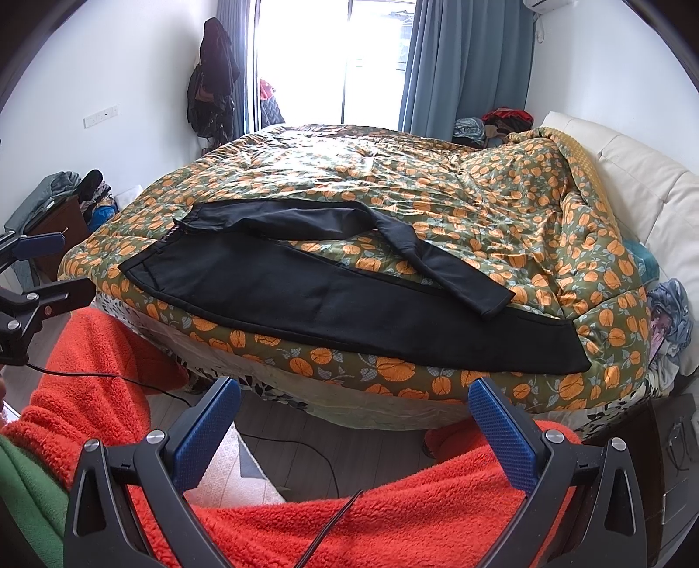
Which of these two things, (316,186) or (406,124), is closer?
(316,186)

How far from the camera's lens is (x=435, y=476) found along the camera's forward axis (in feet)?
0.719

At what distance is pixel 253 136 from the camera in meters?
1.380

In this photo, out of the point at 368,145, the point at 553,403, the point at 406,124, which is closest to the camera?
the point at 553,403

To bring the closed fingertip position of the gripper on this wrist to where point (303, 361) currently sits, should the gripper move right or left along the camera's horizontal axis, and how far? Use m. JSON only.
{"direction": "left", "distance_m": 0.072}

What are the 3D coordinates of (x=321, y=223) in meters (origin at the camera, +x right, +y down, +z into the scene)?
(-0.072, -0.179, 0.602)

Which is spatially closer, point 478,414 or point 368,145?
point 478,414

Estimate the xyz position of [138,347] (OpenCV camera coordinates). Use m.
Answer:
(-0.466, 0.101, 0.443)

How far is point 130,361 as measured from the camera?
0.357 m

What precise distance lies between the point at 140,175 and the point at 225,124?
106.4cm

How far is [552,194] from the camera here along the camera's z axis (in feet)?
2.533

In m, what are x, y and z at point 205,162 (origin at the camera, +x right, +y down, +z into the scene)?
(-0.712, -0.666, 1.031)

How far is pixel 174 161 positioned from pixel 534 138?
118.75 inches

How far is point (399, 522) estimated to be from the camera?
6.34 inches

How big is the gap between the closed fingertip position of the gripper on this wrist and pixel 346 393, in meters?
0.325

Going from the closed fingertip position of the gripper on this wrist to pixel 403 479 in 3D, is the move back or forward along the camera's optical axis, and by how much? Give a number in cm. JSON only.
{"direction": "forward", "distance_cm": 11.1}

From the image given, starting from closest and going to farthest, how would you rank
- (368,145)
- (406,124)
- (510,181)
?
(510,181)
(368,145)
(406,124)

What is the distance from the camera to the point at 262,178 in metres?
0.849

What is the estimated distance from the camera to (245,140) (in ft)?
4.319

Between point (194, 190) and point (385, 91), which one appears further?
point (385, 91)

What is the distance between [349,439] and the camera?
2.353 ft

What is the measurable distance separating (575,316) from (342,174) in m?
0.888

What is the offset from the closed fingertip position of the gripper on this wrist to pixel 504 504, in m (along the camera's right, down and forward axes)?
(0.126, 0.134, 0.020)

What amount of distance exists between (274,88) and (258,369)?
372.5 cm

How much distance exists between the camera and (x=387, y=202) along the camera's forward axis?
2.432ft

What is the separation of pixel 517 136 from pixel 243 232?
1.686 meters

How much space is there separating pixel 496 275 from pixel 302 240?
424 millimetres
